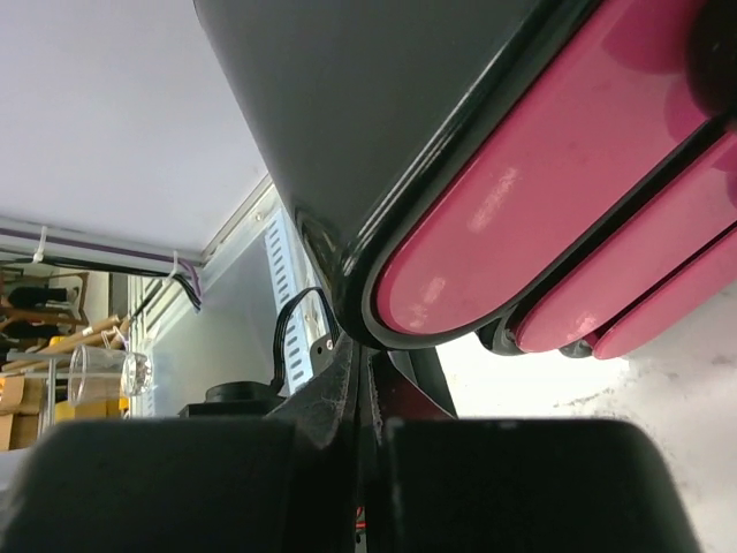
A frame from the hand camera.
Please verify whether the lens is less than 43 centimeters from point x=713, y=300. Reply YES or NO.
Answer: YES
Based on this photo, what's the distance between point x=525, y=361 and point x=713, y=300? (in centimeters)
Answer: 9.3 centimeters
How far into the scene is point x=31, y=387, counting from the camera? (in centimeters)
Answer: 244.4 centimeters
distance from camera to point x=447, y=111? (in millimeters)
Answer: 73 millimeters
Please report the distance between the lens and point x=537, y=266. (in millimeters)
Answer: 110 millimeters
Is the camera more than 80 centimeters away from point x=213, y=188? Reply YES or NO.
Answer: NO
